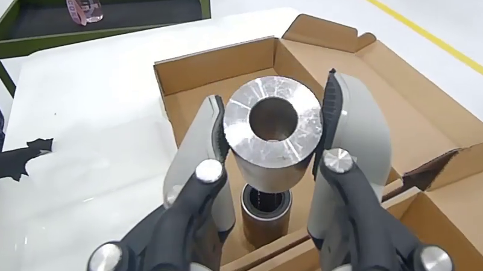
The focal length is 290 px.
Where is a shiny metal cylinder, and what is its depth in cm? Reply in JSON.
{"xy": [271, 158], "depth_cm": 10.3}
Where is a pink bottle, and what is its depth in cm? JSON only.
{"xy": [83, 3], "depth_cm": 95.0}
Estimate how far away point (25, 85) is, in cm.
47.7
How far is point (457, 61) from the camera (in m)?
1.643
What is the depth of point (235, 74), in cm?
51.5
